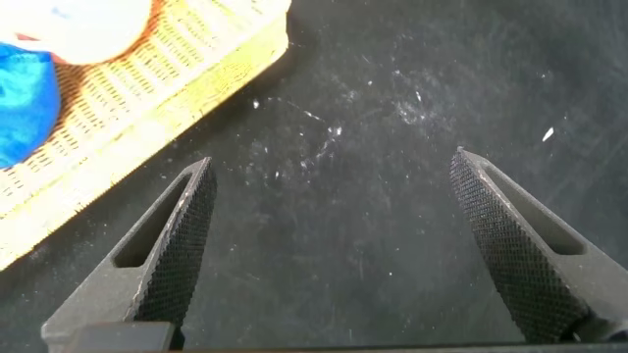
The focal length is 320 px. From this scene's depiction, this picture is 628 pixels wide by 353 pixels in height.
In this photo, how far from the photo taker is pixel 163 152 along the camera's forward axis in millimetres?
311

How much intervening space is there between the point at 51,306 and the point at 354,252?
0.267 meters

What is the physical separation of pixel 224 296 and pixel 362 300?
0.124 meters

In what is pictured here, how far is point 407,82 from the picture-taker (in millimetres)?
352

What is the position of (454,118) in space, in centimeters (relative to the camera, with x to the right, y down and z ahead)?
(16.0, -6.3, 34.5)

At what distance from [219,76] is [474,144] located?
0.270m

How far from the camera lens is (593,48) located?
1.256 feet

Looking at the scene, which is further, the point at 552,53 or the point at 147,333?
the point at 552,53

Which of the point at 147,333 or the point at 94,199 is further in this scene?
the point at 94,199

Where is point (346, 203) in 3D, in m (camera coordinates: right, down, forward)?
(0.038, 0.027, 0.310)

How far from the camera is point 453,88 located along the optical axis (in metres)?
0.355

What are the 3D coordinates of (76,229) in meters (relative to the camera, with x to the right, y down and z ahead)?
(-0.211, 0.049, 0.286)

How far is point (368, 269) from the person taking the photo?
29.4 centimetres

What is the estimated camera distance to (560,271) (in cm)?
7.2

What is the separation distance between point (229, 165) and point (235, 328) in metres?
0.149

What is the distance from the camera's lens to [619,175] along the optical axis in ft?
1.113

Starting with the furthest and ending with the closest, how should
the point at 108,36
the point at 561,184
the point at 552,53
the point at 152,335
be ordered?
the point at 552,53 → the point at 561,184 → the point at 108,36 → the point at 152,335

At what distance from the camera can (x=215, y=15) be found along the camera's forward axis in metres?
0.349

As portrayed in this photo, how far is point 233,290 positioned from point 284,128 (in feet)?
0.534

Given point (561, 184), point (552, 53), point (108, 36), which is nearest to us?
point (108, 36)

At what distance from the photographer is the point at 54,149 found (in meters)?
0.295

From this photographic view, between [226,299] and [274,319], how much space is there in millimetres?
46
